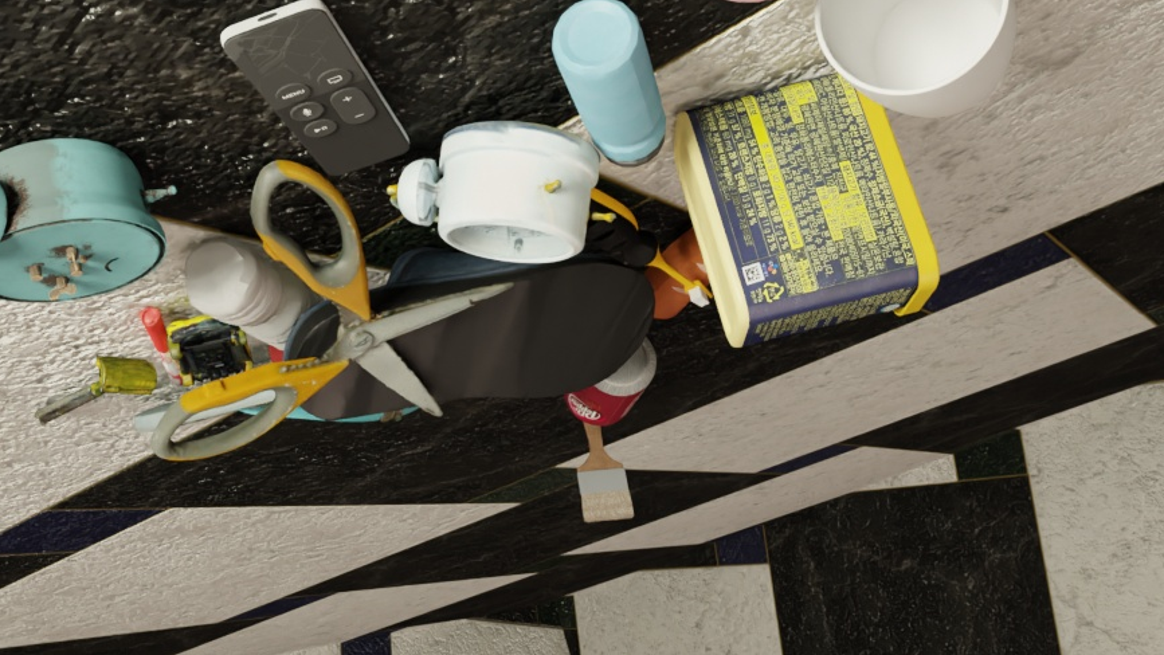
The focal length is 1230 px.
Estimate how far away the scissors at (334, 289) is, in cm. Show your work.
Edges: (323, 175), (164, 460)
True size across the view ≈ 18.0 cm
Apparent size = sqrt((323 - 164)^2 + (460 - 175)^2) = 326 px
Distance = focal length * true size / apparent size = 1230 * 18.0 / 326 = 67.9 cm
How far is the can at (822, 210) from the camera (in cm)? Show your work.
Edges: (772, 89), (836, 323)
True size across the view ≈ 13.4 cm
Apparent size = sqrt((836 - 772)^2 + (323 - 89)^2) = 243 px
Distance = focal length * true size / apparent size = 1230 * 13.4 / 243 = 67.8 cm
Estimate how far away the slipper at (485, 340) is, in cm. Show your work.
Edges: (302, 404), (643, 340)
True size across the view ≈ 22.4 cm
Apparent size = sqrt((643 - 302)^2 + (404 - 340)^2) = 347 px
Distance = focal length * true size / apparent size = 1230 * 22.4 / 347 = 79.4 cm
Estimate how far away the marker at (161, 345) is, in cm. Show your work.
Edges: (147, 306), (174, 385)
True size across the view ≈ 5.5 cm
Apparent size = sqrt((174 - 147)^2 + (385 - 306)^2) = 83 px
Distance = focal length * true size / apparent size = 1230 * 5.5 / 83 = 81.5 cm
